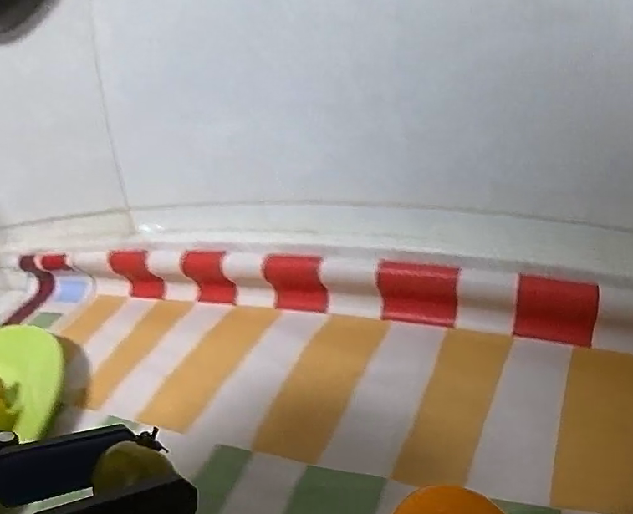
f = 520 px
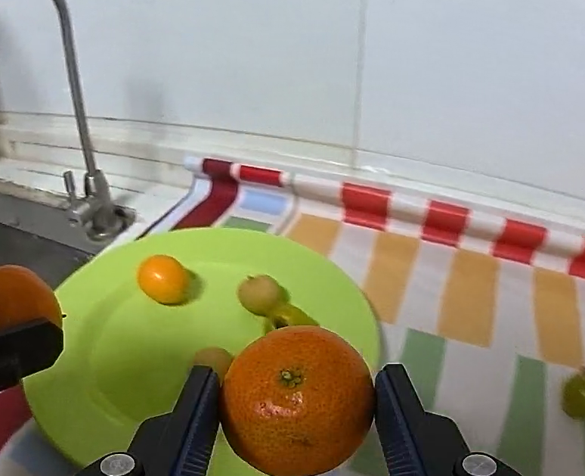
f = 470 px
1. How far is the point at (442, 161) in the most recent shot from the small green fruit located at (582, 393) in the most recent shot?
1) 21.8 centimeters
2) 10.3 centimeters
1
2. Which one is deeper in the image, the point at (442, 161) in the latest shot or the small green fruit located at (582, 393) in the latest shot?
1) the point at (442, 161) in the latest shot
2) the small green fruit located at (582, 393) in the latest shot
1
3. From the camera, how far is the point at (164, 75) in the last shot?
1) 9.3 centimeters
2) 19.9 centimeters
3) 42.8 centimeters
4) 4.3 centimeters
3
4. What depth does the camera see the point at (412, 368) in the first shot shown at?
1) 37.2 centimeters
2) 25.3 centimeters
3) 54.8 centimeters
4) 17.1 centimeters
2
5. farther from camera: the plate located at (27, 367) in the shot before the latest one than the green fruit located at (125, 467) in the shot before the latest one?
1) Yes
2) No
1
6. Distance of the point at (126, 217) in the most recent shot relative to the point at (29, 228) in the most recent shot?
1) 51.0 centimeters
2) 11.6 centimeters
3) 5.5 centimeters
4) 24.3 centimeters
2
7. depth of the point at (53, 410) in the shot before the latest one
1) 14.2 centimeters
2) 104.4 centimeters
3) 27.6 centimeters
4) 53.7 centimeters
3
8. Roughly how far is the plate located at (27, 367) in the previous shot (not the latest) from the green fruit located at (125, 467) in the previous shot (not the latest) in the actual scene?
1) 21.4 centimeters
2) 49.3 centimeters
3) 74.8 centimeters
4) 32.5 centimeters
1
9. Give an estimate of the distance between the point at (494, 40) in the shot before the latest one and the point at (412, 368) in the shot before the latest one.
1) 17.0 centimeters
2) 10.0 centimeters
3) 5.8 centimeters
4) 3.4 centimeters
1
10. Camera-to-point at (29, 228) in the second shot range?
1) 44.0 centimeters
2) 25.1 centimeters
1
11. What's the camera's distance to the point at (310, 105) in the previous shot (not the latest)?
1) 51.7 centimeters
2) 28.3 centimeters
2
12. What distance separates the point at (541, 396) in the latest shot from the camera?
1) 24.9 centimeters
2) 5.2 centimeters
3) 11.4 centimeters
1
